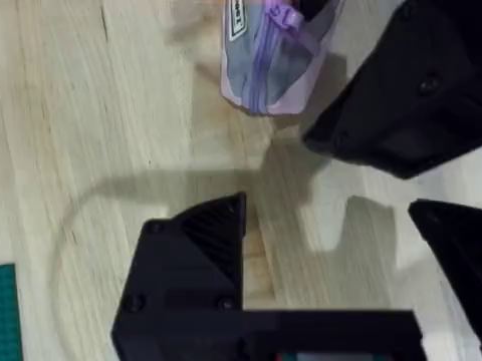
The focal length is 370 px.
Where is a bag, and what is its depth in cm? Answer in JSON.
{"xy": [277, 31], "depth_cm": 22.7}
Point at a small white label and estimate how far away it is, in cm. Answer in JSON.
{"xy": [237, 25], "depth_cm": 25.8}
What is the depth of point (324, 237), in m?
0.299
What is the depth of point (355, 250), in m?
0.300
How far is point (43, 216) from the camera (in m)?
0.291
